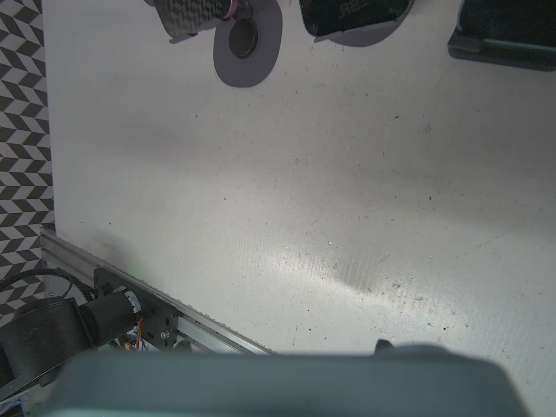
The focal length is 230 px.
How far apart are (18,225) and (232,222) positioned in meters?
0.51

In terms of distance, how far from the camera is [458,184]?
178 millimetres

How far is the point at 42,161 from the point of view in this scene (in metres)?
0.48

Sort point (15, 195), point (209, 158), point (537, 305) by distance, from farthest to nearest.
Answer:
point (15, 195) > point (209, 158) > point (537, 305)

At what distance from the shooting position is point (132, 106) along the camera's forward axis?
32.3 centimetres

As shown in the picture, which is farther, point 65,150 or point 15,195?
point 15,195

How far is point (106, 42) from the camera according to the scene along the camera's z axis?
1.096 ft

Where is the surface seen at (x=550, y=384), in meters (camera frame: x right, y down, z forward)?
(0.200, 0.121, 0.164)

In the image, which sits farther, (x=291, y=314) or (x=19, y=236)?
(x=19, y=236)

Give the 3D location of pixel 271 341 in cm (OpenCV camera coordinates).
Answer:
(-0.7, 14.5, 26.4)

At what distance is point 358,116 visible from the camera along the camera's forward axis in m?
0.20

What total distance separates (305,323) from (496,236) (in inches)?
7.00

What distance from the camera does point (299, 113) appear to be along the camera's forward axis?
0.23 meters

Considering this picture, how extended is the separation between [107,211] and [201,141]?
0.23 metres

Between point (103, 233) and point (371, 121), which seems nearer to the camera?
point (371, 121)

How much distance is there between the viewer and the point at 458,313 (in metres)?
0.18

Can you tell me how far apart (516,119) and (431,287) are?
0.418ft

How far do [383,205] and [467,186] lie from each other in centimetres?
5.9

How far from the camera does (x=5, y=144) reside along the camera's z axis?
43.7 cm

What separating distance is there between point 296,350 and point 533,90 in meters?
0.28

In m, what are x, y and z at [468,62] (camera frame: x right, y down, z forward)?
(0.134, -0.097, 0.170)

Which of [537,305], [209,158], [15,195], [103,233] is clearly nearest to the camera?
[537,305]

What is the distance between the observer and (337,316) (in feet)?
0.75
